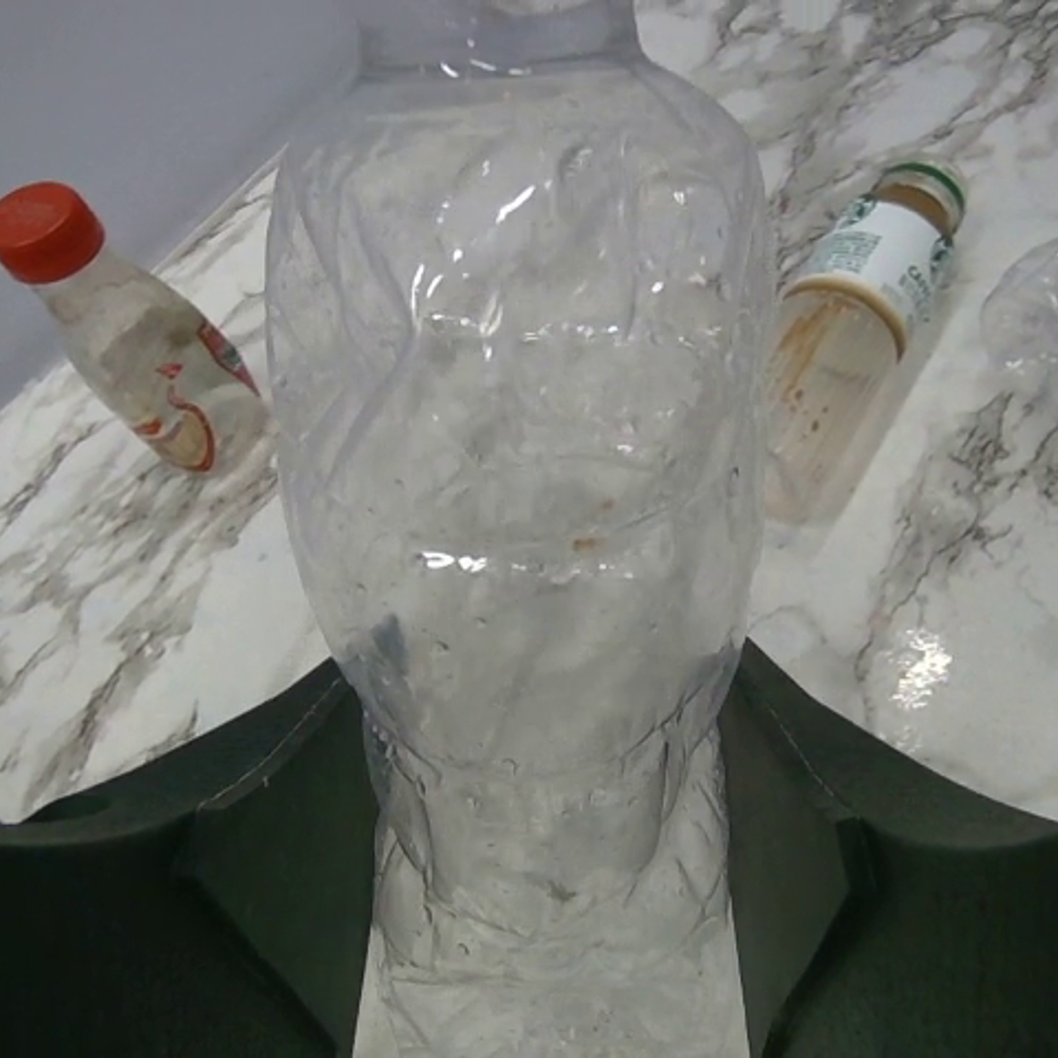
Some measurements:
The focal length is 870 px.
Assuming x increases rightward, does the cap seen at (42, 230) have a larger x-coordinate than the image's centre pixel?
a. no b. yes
a
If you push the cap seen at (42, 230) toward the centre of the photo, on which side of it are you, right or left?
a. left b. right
a
